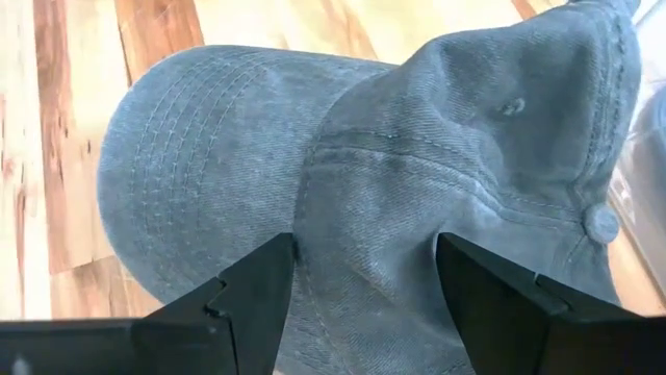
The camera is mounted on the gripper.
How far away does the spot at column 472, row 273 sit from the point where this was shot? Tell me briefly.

About 8.2 cm from the camera.

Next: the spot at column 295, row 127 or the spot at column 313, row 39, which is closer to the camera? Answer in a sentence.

The spot at column 295, row 127 is nearer the lens.

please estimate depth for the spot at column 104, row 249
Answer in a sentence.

I'd say 14.7 cm.

